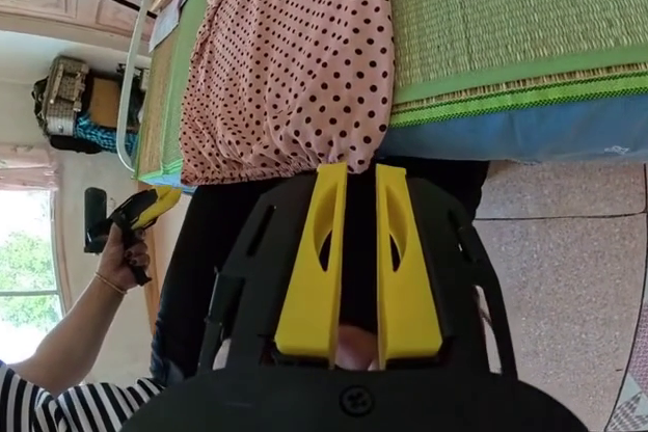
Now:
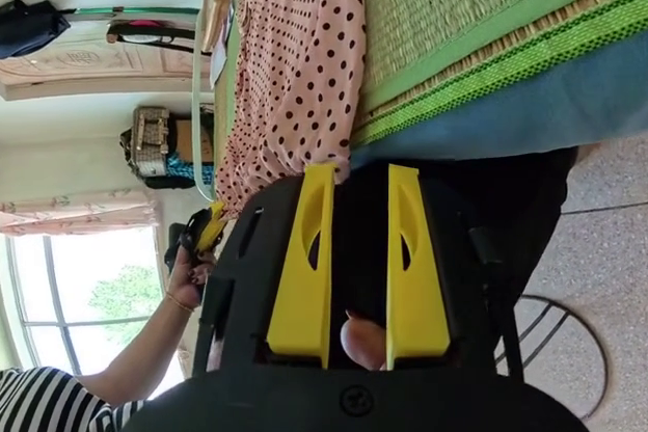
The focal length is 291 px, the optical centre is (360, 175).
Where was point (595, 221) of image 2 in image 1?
[495, 228]
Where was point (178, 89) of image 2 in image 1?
[102, 45]
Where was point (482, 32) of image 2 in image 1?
[473, 80]
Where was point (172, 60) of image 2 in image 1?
[108, 13]
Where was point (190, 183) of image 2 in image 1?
[95, 149]
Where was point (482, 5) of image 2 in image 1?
[476, 63]
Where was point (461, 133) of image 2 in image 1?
[437, 138]
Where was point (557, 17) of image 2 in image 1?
[520, 84]
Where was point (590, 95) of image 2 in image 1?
[526, 130]
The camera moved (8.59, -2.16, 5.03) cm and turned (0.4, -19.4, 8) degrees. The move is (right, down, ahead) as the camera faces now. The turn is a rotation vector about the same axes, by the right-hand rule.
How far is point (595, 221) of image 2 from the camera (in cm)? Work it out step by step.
In image 1: (495, 228)
Lens distortion: too large to triangulate
Estimated depth ≈ 51.9 cm
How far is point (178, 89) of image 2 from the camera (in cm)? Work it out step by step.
In image 1: (102, 45)
Lens distortion: too large to triangulate
Estimated depth ≈ 190.4 cm
